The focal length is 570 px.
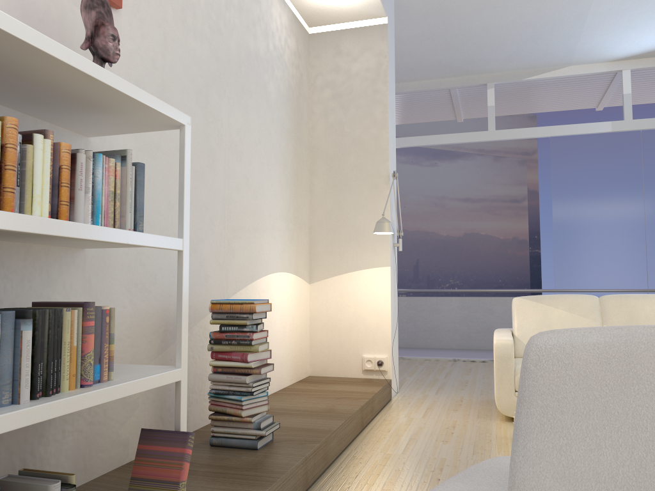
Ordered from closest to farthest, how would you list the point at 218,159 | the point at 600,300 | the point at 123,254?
1. the point at 123,254
2. the point at 218,159
3. the point at 600,300

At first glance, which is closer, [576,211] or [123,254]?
[123,254]

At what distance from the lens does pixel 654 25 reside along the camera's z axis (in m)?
5.80

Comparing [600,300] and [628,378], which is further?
[600,300]

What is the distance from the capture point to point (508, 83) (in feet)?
23.7

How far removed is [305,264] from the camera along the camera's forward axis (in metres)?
4.82

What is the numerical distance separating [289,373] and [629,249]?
4.48 metres

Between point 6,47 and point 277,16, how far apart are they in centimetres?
319

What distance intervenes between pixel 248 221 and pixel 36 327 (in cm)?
229

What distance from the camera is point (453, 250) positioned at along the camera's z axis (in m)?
12.7

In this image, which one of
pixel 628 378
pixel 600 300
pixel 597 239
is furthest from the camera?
pixel 597 239

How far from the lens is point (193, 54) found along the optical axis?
308 cm

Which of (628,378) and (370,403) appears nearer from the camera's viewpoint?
(628,378)

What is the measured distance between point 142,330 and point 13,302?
2.44ft

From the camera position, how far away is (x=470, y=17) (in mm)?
5622

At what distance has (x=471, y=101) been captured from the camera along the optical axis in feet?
26.0

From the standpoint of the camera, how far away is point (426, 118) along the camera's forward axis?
8696mm

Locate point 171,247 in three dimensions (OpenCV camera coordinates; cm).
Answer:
(-54, 1, 198)

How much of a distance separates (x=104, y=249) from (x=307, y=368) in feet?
9.16

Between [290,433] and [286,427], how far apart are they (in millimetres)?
138

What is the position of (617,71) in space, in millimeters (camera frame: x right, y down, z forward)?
(3448, -2072, 6743)

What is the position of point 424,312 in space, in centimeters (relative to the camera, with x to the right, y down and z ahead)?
(141, 97, 827)

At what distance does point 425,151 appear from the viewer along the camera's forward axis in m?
12.6
